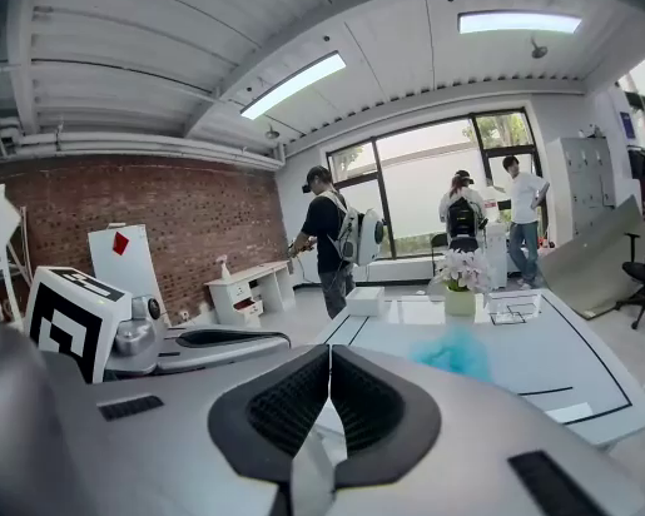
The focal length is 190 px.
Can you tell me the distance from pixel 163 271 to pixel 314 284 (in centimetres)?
269.1

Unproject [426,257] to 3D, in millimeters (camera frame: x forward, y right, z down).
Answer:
(2863, 1710, -6)

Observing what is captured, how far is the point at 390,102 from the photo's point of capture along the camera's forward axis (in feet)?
7.440

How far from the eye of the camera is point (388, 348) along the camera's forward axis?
18.20 inches

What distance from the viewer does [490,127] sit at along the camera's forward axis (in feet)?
6.326

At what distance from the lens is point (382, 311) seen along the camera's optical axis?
67.9 cm

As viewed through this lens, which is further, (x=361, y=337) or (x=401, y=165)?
(x=401, y=165)

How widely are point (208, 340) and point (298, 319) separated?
2.569 meters

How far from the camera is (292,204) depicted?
3716 mm

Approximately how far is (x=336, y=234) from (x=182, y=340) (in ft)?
4.189

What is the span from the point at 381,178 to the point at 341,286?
93.75 inches

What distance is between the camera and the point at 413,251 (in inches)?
120.16

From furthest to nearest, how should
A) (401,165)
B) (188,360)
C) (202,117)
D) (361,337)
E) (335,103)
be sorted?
1. (401,165)
2. (335,103)
3. (202,117)
4. (361,337)
5. (188,360)

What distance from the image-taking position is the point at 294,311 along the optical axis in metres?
2.886

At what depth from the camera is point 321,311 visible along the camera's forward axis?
274.3cm

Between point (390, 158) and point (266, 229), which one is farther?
point (266, 229)

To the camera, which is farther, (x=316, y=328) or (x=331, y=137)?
(x=331, y=137)

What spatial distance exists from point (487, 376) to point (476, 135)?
3421 mm

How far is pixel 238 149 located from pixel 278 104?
0.893 meters

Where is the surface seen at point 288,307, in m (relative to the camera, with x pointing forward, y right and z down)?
(3.071, -0.563, 0.819)

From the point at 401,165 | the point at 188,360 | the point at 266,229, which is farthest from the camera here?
the point at 266,229

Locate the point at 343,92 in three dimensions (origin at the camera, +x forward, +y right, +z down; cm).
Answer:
(200.3, 25.7, -219.2)

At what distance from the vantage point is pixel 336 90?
6.423ft
